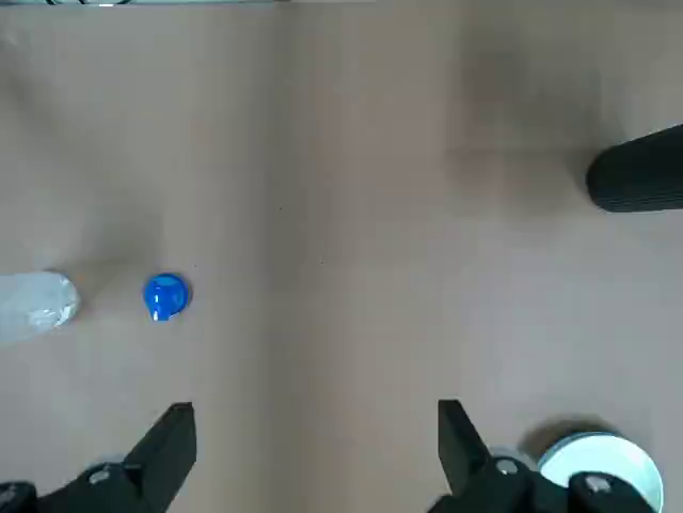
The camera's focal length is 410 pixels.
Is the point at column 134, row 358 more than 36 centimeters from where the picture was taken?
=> yes
